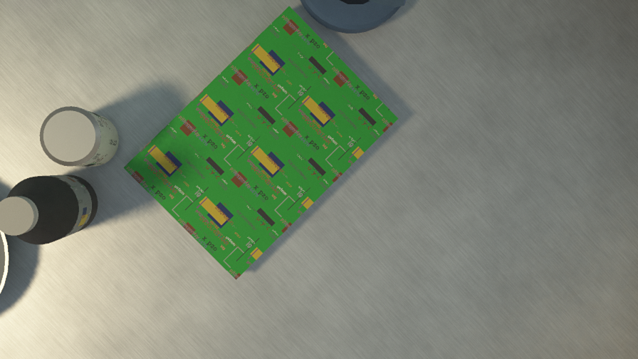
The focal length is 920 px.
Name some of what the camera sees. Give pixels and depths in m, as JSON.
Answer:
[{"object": "bottle", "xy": [48, 208], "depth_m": 0.764}, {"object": "can", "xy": [78, 137], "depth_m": 0.809}, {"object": "book", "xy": [261, 142], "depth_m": 0.926}]

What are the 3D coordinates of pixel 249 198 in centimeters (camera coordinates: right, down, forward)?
(-7.0, 1.9, 92.6)

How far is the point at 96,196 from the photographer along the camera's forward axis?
940mm

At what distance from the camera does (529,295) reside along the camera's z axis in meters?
0.99

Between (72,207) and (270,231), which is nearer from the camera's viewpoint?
(72,207)

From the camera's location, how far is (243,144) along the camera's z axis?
3.033ft

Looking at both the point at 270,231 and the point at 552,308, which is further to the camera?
the point at 552,308

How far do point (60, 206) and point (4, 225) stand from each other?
7.8 centimetres

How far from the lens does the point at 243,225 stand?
925mm

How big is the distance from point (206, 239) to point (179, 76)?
0.17m

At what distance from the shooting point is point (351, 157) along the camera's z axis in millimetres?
934

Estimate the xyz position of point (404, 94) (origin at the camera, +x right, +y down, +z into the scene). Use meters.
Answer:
(0.090, -0.090, 0.970)

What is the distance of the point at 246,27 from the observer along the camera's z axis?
955mm

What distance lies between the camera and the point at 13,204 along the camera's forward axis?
71.0 cm

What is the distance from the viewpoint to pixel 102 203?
3.097 feet

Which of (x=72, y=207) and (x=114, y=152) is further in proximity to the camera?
(x=114, y=152)

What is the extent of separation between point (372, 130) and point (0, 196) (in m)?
0.38

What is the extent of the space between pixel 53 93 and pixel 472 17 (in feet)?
1.46
